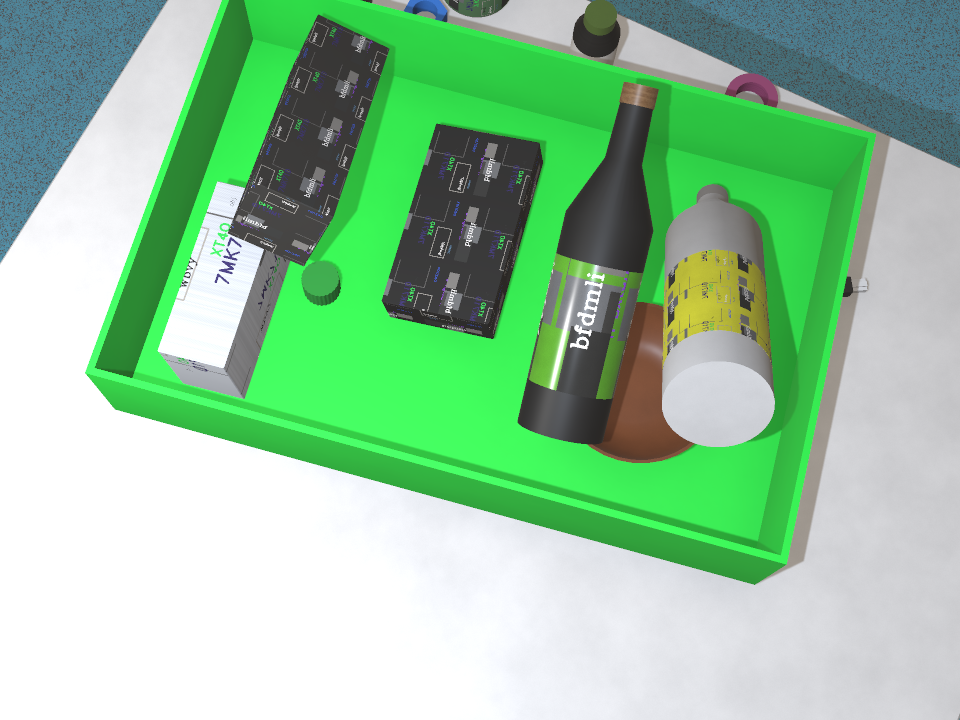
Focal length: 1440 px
Prompt: What's the z-distance of the box near 310,142 from the camera (m)? Roughly is fine. Format: JSON
Response: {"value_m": 1.2}

Prompt: What's the distance between the box near 310,142 and the bottle near 593,287 (m)? Roughly is fine. Format: JSON
Response: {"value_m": 0.3}

Prompt: Give me the depth of the bottle near 593,287. Answer in m. Roughly is fine. Format: JSON
Response: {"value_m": 1.2}

Prompt: I'd like the distance from the camera to pixel 624,393. Answer in m. Roughly is fine. Format: JSON
Response: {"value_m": 1.3}

